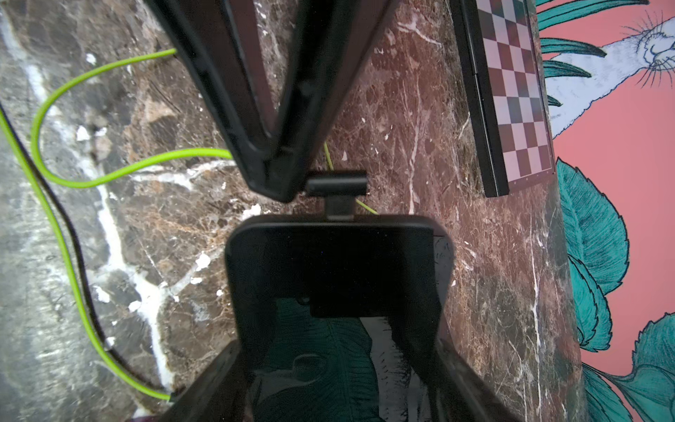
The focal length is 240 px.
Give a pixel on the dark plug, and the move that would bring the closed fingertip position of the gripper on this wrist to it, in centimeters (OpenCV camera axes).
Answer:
[335, 181], offset (0.0, -5.9, -3.3)

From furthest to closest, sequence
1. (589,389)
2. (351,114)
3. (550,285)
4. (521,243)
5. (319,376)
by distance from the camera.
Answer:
1. (589,389)
2. (550,285)
3. (521,243)
4. (351,114)
5. (319,376)

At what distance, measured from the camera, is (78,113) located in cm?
12.5

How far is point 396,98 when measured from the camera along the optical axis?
241 mm

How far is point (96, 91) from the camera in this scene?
5.08 inches

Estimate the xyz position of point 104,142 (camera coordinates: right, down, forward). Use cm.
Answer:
(-12.6, -3.8, 12.9)

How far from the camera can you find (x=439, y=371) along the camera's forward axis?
73 mm

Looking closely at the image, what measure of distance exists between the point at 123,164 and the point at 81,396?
11.3 cm

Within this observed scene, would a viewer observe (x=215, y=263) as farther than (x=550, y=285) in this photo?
No

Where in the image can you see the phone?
[328, 256]

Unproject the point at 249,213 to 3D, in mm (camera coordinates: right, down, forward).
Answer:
(-59, -2, 164)

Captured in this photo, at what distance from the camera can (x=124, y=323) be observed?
12.9 centimetres

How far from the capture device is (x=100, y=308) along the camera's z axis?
0.12 metres

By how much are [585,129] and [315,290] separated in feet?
1.94

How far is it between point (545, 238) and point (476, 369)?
0.25 meters

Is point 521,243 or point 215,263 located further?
point 521,243

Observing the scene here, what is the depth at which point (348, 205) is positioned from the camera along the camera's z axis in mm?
65

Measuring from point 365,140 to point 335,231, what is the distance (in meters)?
0.17

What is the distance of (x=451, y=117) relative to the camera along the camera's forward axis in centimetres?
28.4
